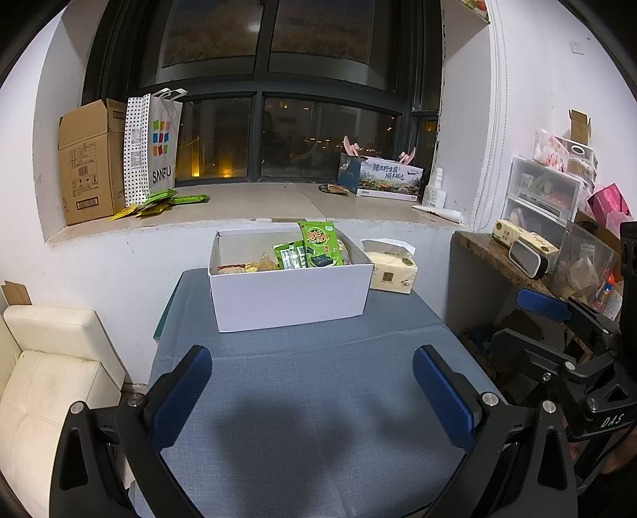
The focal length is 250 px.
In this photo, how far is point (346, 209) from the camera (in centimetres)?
72.4

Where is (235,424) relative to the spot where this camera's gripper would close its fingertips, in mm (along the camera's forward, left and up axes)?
(138, 104, -161)

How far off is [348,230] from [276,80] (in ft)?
2.52

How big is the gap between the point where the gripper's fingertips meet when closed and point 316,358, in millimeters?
278

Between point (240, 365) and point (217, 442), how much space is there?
0.14 metres

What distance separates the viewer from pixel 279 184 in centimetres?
100.0

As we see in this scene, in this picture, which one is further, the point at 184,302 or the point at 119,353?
the point at 119,353

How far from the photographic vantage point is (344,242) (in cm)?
54.9

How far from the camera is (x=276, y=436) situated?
264 mm

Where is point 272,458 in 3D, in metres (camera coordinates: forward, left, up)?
(0.234, 0.050, -0.222)

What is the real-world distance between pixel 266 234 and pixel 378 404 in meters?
0.43

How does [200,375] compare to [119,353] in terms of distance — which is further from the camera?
[119,353]

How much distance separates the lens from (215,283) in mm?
362

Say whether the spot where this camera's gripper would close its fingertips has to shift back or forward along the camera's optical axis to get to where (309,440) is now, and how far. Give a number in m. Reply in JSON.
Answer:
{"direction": "forward", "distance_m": 0.132}

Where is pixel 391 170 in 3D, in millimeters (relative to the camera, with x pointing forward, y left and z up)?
(898, -312, 427)

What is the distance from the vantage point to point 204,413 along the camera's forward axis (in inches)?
10.73

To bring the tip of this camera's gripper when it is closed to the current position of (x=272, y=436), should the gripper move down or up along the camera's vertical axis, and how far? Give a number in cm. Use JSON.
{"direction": "down", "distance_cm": 17.0}

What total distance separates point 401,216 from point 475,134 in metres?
0.46

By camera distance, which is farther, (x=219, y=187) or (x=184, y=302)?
(x=219, y=187)

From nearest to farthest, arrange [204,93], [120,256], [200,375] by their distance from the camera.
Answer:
[200,375] < [120,256] < [204,93]

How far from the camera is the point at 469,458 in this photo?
43mm

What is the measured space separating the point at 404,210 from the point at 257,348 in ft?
2.24

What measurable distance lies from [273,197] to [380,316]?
1.731 feet

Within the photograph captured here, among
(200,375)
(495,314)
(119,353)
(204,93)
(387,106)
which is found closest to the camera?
(200,375)

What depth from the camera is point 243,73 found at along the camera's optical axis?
0.74m

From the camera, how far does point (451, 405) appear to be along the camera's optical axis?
72mm

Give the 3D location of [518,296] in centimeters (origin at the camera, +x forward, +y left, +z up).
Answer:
(16.4, -18.4, -1.9)
